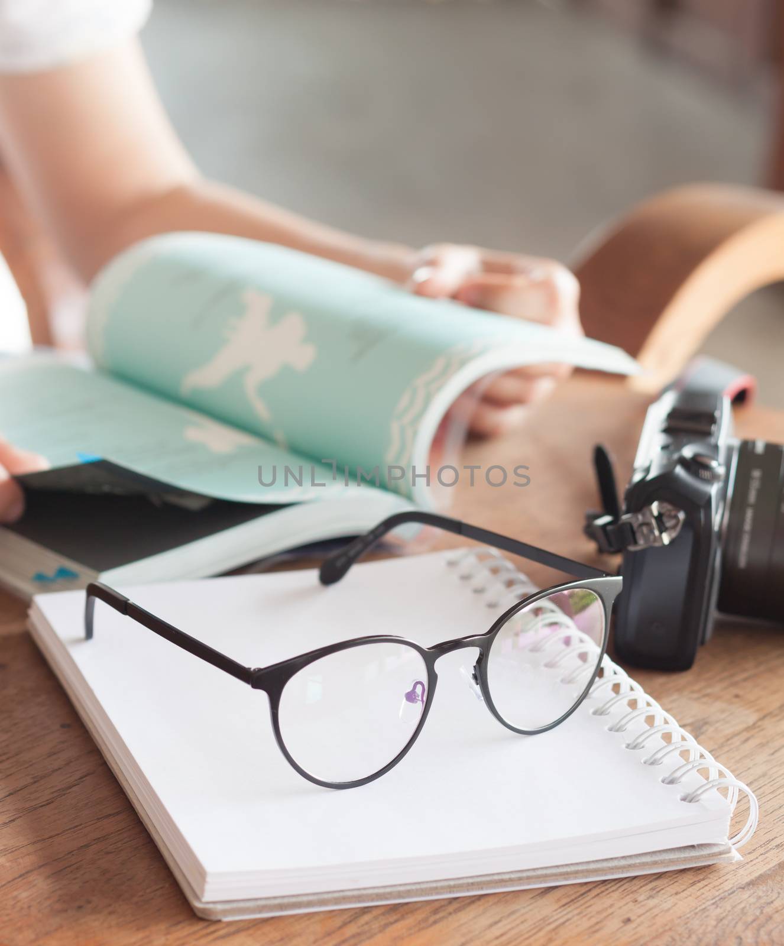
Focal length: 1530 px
<question>Give an estimate of the distance between the black eyeglass frame @ <428, 654> and the white wire spiral binding @ <609, 679>. Report lengths in centimeters. Roughly is fine. Answer in JSON.</question>
<answer>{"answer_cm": 7}</answer>
<question>Which is farther out, the white wire spiral binding @ <609, 679> or the mint green magazine page @ <304, 346>? Answer in JSON.</question>
<answer>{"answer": "mint green magazine page"}</answer>
<question>What is the distance between the mint green magazine page @ <304, 346> and the spiral notebook @ <416, 805>, measured point to point in centimeters? Roughly is fine. Answer in JSON.</question>
<answer>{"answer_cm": 28}</answer>
<question>Is the spiral notebook @ <416, 805> at less than 34 cm from the camera? Answer in JSON.</question>
<answer>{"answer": false}</answer>
<question>Checking: how far is the spot at pixel <666, 573> from my camera right now in centimeters? Roughly is fine. Answer in JSON.</question>
<answer>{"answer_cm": 55}</answer>
<question>The black eyeglass frame @ <428, 654> is how far from the camera in centimeters? Roughly is fine. Answer in JSON.</question>
<answer>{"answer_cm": 50}</answer>
<question>Please compare the spot at pixel <392, 481> and the spot at pixel <522, 650> and say which is nearer to the camera. Answer in JSON.</question>
<answer>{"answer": "spot at pixel <522, 650>"}</answer>
<question>The eyeglass nose bridge @ <459, 645> is how far from the camera in centimeters? Roughly is fine. Answer in JSON.</question>
<answer>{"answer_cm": 50}</answer>
